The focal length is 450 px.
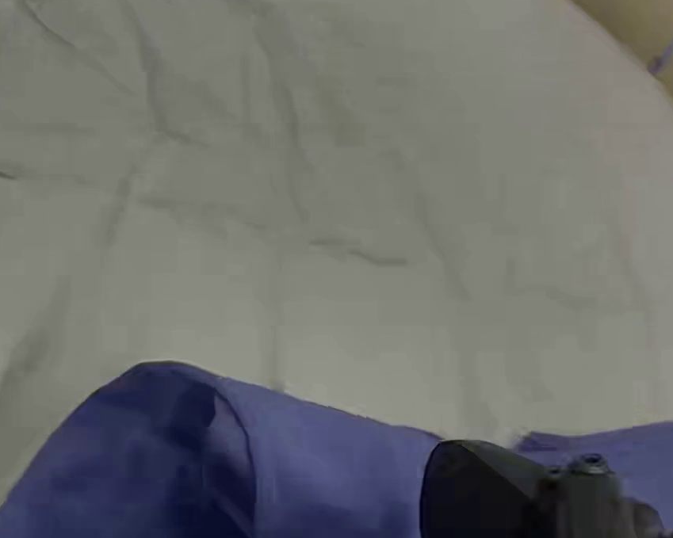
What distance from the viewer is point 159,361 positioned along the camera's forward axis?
0.13 metres

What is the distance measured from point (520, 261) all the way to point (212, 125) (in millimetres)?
182

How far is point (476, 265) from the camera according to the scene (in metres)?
0.23

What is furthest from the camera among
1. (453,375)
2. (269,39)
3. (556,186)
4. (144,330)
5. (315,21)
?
(556,186)

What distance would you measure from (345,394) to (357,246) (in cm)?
6.4

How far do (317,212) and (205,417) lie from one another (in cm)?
10.3

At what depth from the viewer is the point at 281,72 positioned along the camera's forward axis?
8.69 inches

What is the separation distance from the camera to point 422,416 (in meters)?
0.18

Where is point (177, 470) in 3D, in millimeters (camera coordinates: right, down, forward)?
(-42, 59, 115)

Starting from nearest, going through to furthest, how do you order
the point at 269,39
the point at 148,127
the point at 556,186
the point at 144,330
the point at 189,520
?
1. the point at 189,520
2. the point at 144,330
3. the point at 148,127
4. the point at 269,39
5. the point at 556,186

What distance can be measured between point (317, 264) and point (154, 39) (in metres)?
0.14

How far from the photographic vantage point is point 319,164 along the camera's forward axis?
0.20 meters

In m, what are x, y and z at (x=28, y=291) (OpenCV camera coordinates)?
(-0.096, 0.009, 0.119)

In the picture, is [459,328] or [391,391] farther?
[459,328]

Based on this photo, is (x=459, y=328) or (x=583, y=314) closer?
(x=459, y=328)

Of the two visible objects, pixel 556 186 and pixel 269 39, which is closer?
pixel 269 39

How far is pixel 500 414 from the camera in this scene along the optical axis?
0.648 feet

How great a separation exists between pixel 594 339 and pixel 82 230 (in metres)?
0.29

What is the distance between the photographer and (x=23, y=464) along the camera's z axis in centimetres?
10.0

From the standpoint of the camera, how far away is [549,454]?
19.4 centimetres

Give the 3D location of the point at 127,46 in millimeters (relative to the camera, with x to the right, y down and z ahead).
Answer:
(-95, -107, 179)

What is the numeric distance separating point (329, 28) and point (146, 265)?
203mm

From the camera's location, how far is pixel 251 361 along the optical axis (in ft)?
0.49
